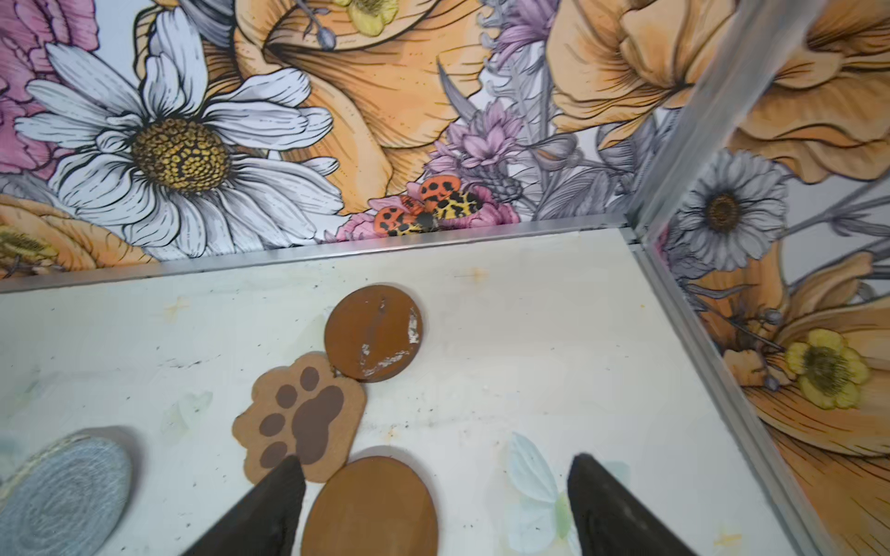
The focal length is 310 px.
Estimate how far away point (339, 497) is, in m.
0.265
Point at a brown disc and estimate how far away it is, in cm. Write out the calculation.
Pixel: (372, 516)
Edge pixels: (313, 506), (433, 506)
Apparent span = 433 - 313 = 120 px
Physical span: about 10.2 cm
Depth = focal length * physical span / apparent span = 310 * 10.2 / 120 = 26.4 cm
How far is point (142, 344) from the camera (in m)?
0.365
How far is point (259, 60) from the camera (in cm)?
27.7
